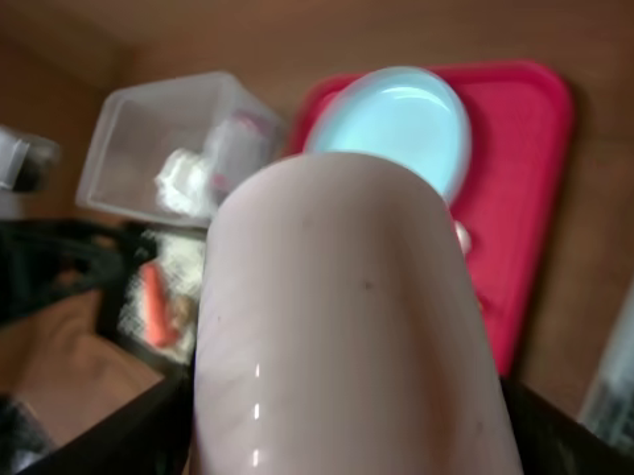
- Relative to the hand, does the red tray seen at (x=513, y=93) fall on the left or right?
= right
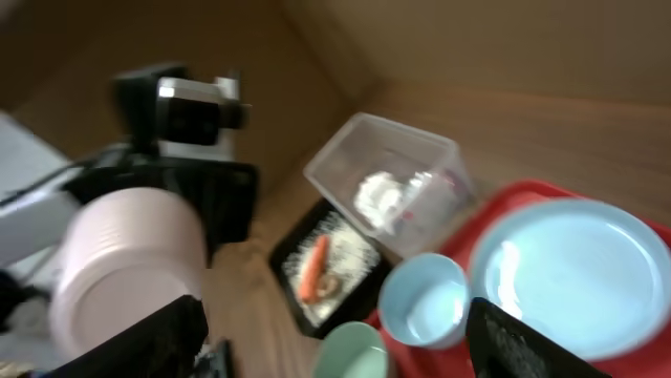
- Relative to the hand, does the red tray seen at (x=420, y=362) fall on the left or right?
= right
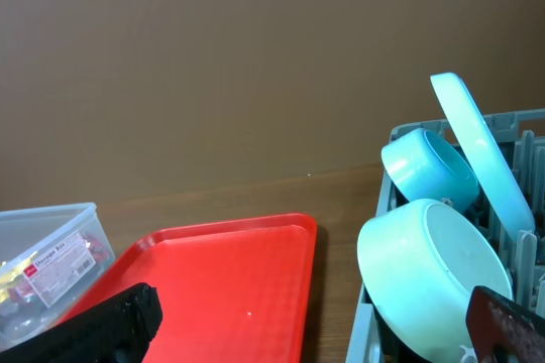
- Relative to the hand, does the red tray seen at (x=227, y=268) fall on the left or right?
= left
